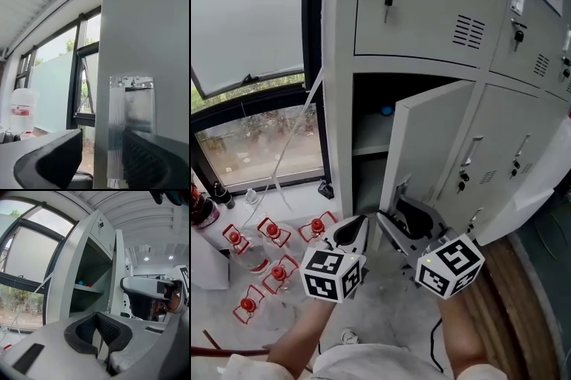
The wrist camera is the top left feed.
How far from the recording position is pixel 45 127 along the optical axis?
183.0 centimetres

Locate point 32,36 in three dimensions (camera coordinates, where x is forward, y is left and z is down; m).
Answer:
(2.187, 1.411, -1.243)

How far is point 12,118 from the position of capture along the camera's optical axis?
3.472 feet

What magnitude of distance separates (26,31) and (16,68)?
4.547 ft

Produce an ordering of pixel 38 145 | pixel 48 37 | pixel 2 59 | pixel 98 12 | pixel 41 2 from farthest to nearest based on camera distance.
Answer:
pixel 2 59 > pixel 48 37 > pixel 41 2 > pixel 98 12 > pixel 38 145

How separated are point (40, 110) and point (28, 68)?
1.29m

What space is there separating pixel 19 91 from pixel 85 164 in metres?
1.11

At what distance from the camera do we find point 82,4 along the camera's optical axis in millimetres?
1332

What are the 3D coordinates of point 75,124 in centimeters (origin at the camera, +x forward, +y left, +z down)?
(136.8, 22.0, 35.8)

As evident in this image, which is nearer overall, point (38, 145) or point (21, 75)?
point (38, 145)

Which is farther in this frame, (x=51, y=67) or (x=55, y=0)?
(x=51, y=67)

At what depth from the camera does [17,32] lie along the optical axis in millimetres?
2439

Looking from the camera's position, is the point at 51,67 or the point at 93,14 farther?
the point at 51,67

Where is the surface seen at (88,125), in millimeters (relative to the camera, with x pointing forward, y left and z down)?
(1238, 62, 331)

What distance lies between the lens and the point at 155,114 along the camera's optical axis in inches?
4.36

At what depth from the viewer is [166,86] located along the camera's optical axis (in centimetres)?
10.9

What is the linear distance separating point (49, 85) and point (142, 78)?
1.99m

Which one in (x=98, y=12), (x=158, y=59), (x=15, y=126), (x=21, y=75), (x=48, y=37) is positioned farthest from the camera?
(x=21, y=75)

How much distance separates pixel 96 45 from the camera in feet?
4.12

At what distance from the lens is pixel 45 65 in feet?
6.97

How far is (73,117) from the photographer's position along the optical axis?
53.20 inches

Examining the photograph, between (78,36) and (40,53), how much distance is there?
4.716ft

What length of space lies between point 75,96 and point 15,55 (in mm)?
2972
